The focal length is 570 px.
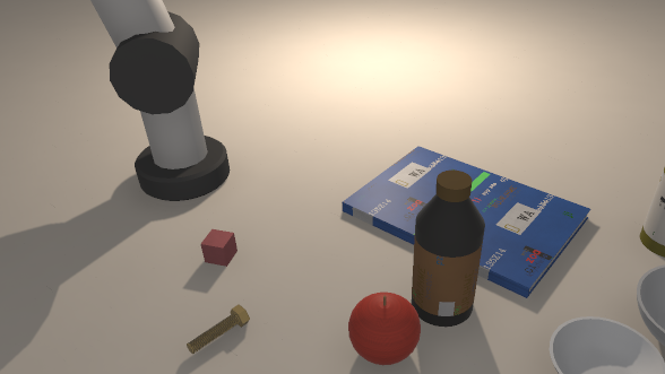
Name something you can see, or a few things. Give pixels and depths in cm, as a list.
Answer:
- bolt (219,329): 53.7 cm
- book (502,201): 68.1 cm
- bottle (447,252): 48.8 cm

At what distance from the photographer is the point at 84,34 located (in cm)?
126.7

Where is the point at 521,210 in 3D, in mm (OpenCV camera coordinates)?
(225, 29, 664)

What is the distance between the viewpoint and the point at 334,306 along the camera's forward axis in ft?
1.873

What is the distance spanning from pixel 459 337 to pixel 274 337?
0.177 metres

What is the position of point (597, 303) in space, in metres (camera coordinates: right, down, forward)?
(0.267, 0.117, 0.556)

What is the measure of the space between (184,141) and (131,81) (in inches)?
3.95

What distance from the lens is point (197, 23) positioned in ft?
4.273

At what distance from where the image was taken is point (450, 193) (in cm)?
47.2

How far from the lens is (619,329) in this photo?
0.501 meters

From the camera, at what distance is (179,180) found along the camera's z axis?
0.717m

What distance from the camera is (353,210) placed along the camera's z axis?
2.256 ft

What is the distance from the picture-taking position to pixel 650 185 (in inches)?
28.22

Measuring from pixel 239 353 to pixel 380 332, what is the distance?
143 mm

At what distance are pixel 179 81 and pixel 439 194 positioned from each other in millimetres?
339
